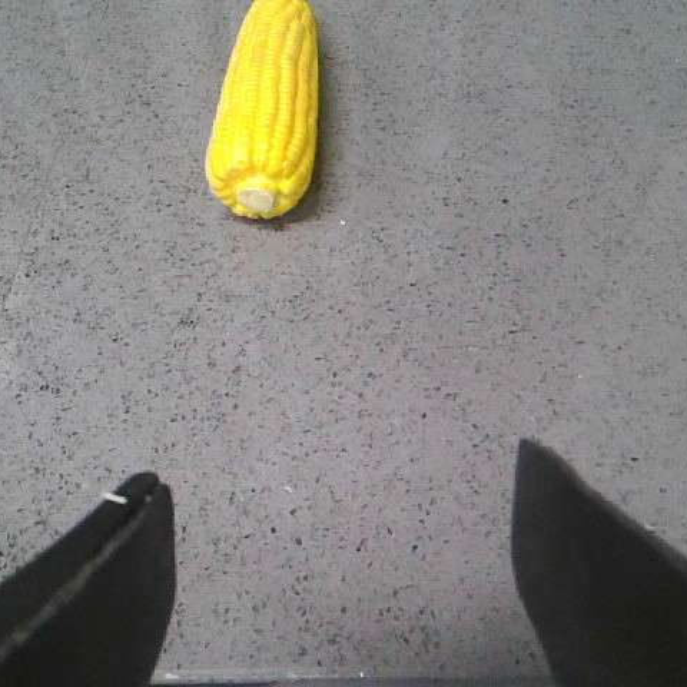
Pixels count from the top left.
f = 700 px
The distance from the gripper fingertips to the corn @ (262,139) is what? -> I'd put it at 24 centimeters.
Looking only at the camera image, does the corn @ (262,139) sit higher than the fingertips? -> Yes.
